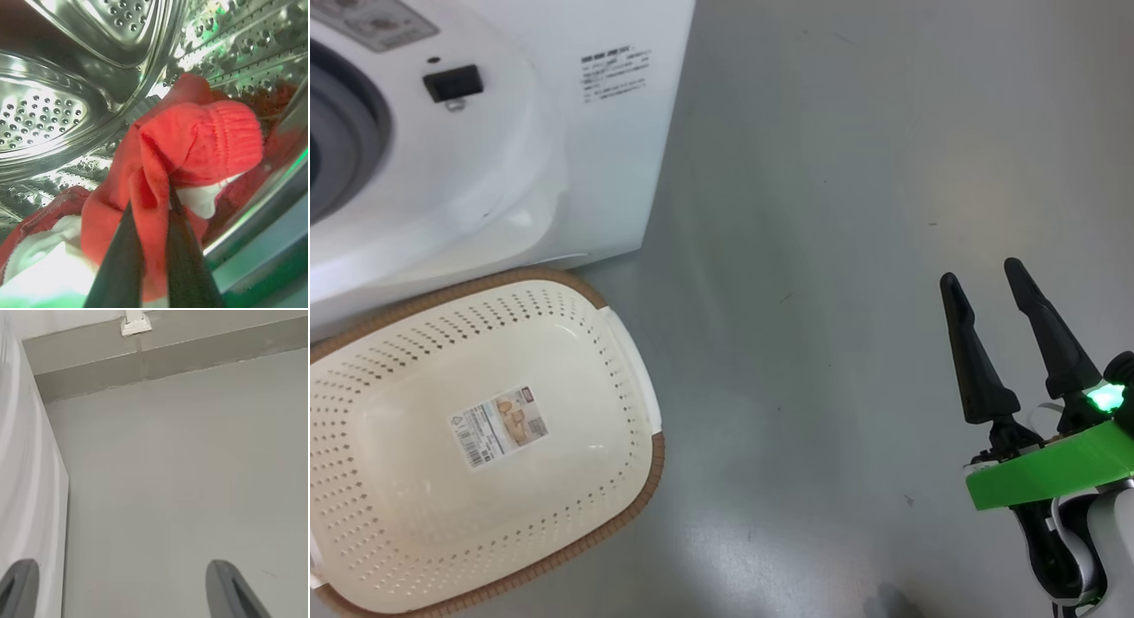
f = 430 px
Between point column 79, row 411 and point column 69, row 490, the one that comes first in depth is point column 69, row 490.
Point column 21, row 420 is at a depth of 551 mm.
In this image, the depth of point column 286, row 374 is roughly 986 mm.
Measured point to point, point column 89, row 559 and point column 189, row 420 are 398 mm apart.
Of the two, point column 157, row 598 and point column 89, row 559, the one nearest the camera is point column 157, row 598.
